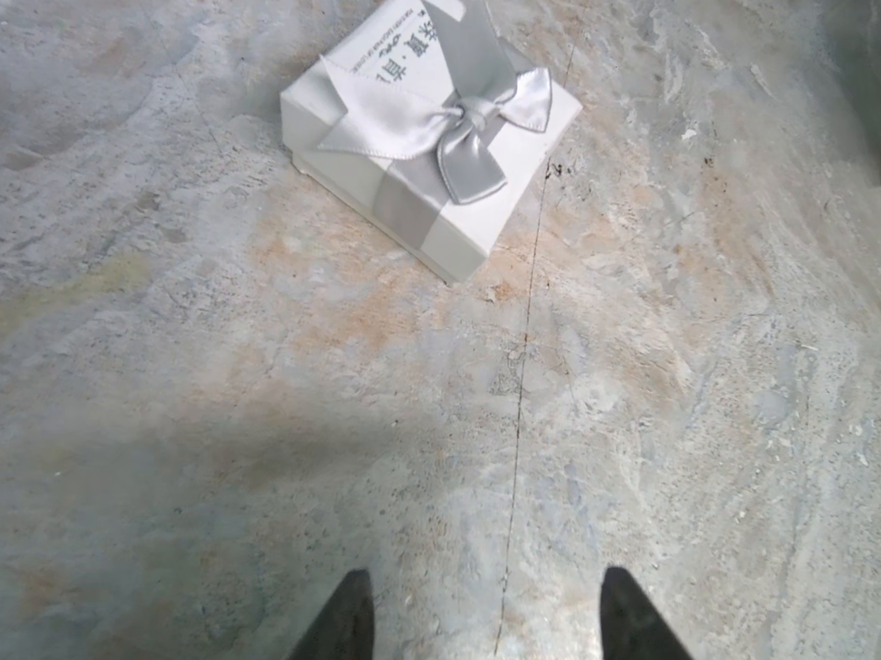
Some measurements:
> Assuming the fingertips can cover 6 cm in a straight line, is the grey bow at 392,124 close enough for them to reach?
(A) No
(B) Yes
(A)
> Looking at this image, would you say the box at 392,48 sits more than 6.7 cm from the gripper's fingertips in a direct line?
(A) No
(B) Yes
(B)
